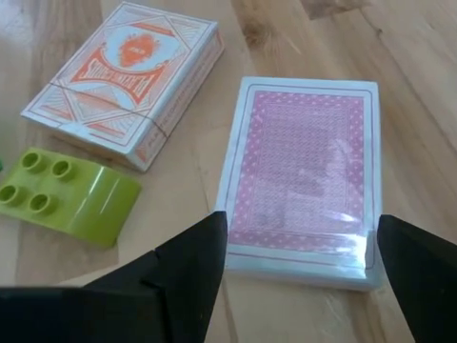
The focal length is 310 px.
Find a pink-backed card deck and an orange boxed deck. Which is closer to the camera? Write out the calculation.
Pink-backed card deck: at (301, 191), depth ≈ 12.4 cm
Orange boxed deck: at (126, 81), depth ≈ 15.8 cm
Compare the depths: 12.4 < 15.8
Answer: pink-backed card deck
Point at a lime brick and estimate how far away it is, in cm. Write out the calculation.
Position in the image: (65, 194)
Opposite edges: (10, 174), (128, 215)
Size in pixels = √((128 − 10)² + (215 − 174)²) = 125 px
Physical size ≈ 5.3 cm
Depth = focal length × physical size ÷ size in pixels = 310 × 5.3 ÷ 125 = 13.1 cm
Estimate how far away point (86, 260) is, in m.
0.139
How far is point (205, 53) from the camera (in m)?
0.170
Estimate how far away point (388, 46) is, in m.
0.182
